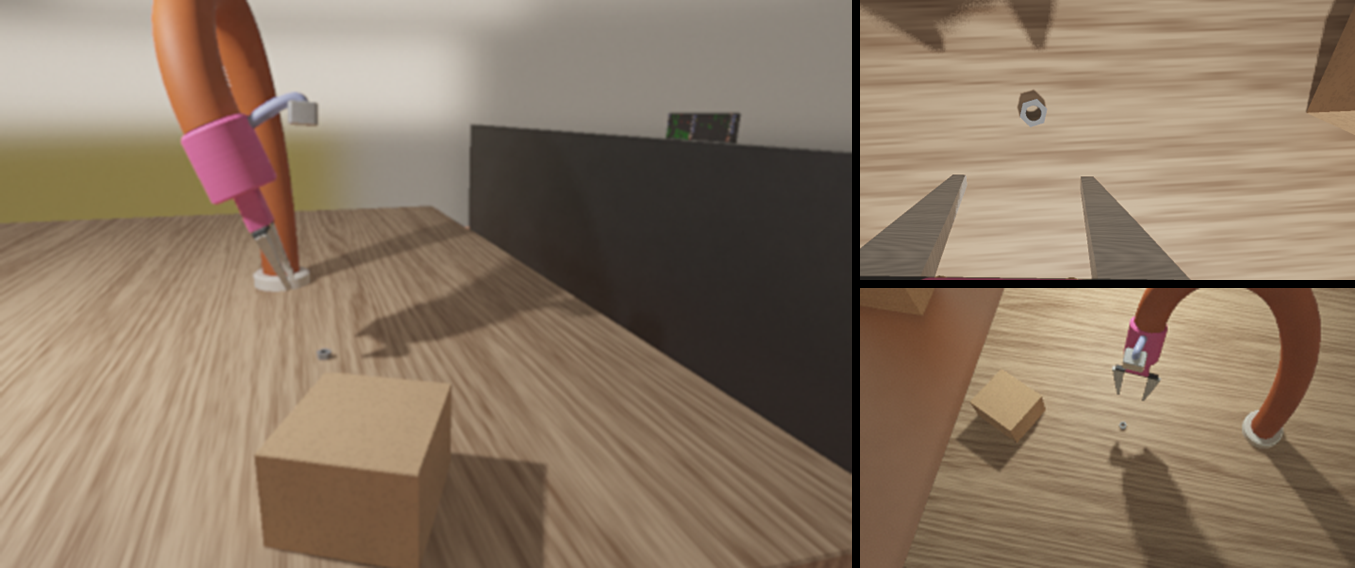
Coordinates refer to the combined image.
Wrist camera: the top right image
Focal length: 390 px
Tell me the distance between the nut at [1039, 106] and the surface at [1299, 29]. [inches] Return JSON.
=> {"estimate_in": 7}
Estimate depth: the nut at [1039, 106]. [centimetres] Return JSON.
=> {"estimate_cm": 25}
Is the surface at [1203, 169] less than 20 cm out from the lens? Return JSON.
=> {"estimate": false}
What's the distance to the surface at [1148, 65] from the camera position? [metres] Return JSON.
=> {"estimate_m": 0.27}
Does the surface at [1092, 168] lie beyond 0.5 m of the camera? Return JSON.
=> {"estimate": false}
